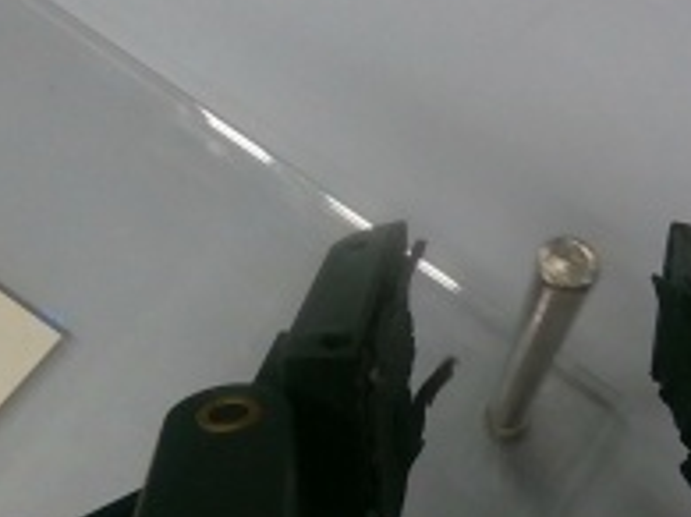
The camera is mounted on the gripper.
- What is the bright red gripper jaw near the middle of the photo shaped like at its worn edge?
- The jaw is black, not red; its edge is ragged.
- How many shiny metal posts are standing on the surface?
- There is one metal post.
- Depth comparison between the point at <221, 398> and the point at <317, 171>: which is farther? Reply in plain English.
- That would be the point at <317, 171>.
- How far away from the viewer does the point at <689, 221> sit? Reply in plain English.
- About 5.8 in.
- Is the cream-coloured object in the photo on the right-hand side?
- No, it's on the left.
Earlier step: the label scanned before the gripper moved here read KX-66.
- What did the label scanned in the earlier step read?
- The label read KX-66.
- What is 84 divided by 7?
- It's 12.
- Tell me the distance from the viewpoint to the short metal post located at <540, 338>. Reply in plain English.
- It's about 4.1 in away.
